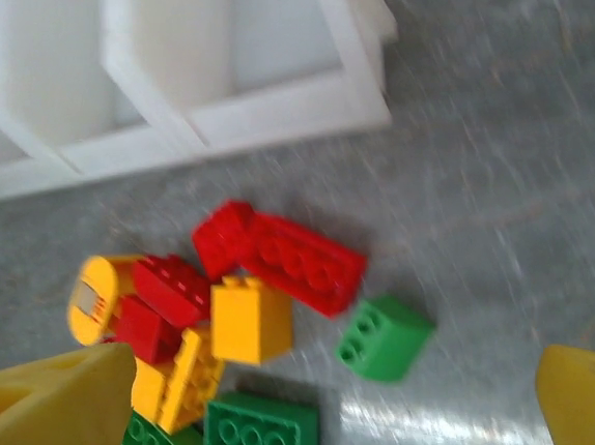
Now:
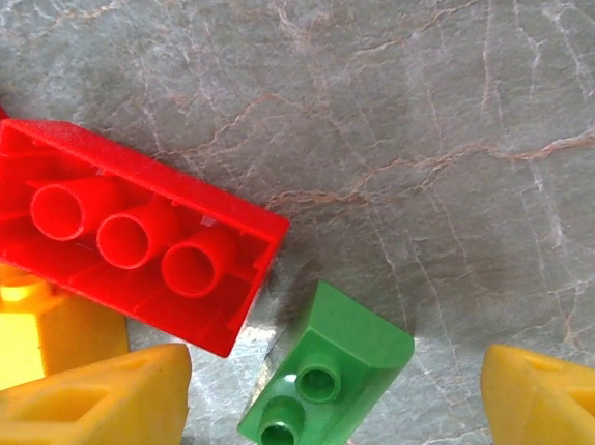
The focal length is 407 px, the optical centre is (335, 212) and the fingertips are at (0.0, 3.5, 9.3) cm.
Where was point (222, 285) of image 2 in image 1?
[332, 286]
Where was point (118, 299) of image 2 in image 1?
[289, 289]
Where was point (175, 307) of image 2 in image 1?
[312, 295]
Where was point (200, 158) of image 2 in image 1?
[329, 230]
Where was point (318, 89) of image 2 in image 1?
[382, 195]
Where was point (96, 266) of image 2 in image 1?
[282, 275]
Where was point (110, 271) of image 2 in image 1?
[287, 277]
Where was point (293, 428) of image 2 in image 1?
[355, 352]
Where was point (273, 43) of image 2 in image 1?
[362, 176]
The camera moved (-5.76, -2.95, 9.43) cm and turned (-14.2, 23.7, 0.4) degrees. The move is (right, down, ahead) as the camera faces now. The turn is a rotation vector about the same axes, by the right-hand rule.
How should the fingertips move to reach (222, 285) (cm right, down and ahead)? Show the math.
In image 1: (332, 286)
Lens distortion: small
With the camera's turn undone = (332, 286) rotated by (14.2, -23.7, -0.4) degrees = (153, 186)
Parallax in y = 186 - 285 = -99 px
Pixels from centre = 186 - 212 = -26 px
Depth = (focal length * move down - pixels from centre * move ahead) / parallax = (407 * (-2.95) - (-26) * 9.43) / (-99) = (-1200.65 - (-245.18)) / (-99) = -955.47 / (-99) = 9.7 cm
Right of the camera = (x - centre x) * depth / focal length = (222 - 335) * 9.7 / 407 = -2.7 cm
Down from the camera = (y - centre y) * depth / focal length = (285 - 212) * 9.7 / 407 = 1.7 cm
From the fingertips = (right, down, depth) - fingertips = (-2.7, 1.7, 9.7) - (0.0, 3.5, 9.3) = (-2.7, -1.8, 0.4) cm
If I closed now, would that point be between the fingertips? maybe
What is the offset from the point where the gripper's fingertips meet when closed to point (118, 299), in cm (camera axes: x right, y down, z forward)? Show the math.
In image 1: (289, 289)
Lens distortion: small
With the camera's turn undone = (289, 289) rotated by (14.2, -23.7, -0.4) degrees = (101, 190)
Parallax in y = 190 - 299 = -109 px
Pixels from centre = 190 - 212 = -22 px
Depth = (focal length * move down - pixels from centre * move ahead) / parallax = (407 * (-2.95) - (-22) * 9.43) / (-109) = (-1200.65 - (-207.46)) / (-109) = -993.19 / (-109) = 9.1 cm
Right of the camera = (x - centre x) * depth / focal length = (118 - 335) * 9.1 / 407 = -4.9 cm
Down from the camera = (y - centre y) * depth / focal length = (299 - 212) * 9.1 / 407 = 1.9 cm
From the fingertips = (right, down, depth) - fingertips = (-4.9, 1.9, 9.1) - (0.0, 3.5, 9.3) = (-4.9, -1.6, -0.2) cm
If I closed now, would that point be between the fingertips? maybe
